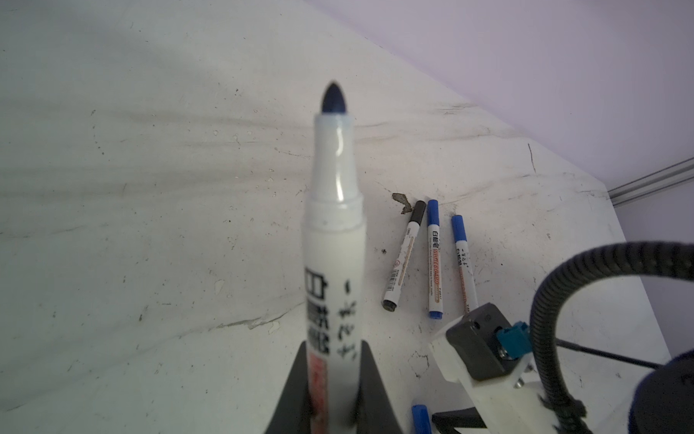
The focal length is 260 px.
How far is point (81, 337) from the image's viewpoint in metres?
0.16

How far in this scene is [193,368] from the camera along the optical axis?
185 millimetres

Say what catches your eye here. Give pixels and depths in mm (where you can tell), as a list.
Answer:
- black-capped pen (403,258): 288 mm
- blue-capped pen (434,262): 307 mm
- uncapped pen (333,238)

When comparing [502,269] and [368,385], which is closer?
[368,385]

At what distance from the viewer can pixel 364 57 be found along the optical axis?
0.41m

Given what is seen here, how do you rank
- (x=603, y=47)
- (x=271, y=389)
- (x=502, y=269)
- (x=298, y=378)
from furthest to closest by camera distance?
(x=603, y=47)
(x=502, y=269)
(x=271, y=389)
(x=298, y=378)

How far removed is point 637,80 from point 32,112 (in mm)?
787

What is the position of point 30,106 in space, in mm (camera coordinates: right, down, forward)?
(-253, -83, 193)

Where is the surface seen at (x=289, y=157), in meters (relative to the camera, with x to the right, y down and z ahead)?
(-0.065, -0.062, 0.283)

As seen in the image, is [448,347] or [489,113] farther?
[489,113]

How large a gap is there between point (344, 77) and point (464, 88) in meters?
0.26

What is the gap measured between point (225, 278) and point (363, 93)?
11.70 inches

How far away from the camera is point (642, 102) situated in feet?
1.56

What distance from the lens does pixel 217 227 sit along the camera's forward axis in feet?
0.74

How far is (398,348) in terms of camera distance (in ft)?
0.86

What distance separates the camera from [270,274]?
231 millimetres

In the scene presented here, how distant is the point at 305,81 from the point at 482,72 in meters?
0.33

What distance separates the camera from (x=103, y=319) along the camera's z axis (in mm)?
171
